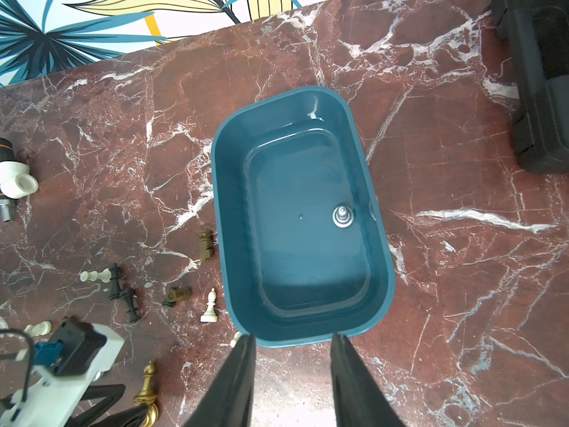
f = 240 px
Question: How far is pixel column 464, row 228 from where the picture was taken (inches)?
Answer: 10.3 inches

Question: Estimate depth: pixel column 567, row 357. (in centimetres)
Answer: 22.0 centimetres

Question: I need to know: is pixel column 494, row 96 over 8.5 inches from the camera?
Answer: Yep

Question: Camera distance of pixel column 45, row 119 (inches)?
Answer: 18.9 inches

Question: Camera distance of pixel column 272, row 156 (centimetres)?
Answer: 33.3 centimetres

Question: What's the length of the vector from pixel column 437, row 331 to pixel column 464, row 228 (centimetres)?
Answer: 10.9 centimetres

